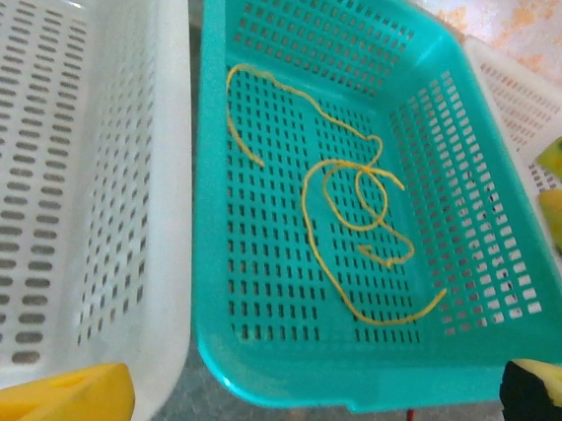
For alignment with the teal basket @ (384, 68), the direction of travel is right.
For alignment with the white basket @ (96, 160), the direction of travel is left.
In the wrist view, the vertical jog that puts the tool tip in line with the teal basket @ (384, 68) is 5.5 centimetres up.
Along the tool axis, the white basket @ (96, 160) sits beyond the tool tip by 15.2 centimetres.
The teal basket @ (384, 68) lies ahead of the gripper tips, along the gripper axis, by 37.9 centimetres.
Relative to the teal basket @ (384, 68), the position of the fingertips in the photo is lower.
